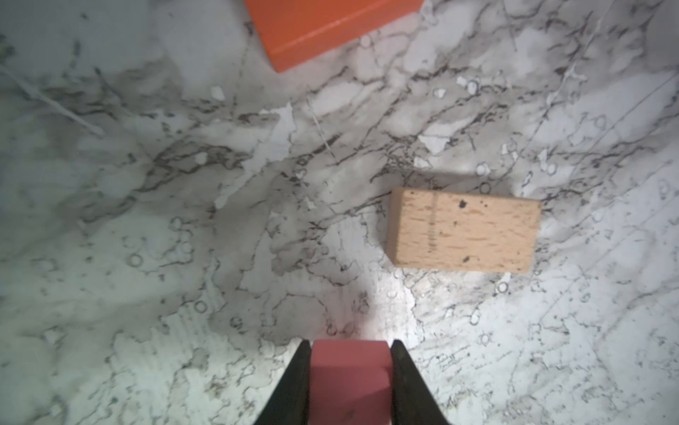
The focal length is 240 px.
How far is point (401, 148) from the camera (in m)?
0.10
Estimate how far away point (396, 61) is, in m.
0.09
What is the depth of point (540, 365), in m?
0.13
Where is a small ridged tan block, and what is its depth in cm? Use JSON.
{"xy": [449, 231], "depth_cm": 9.3}
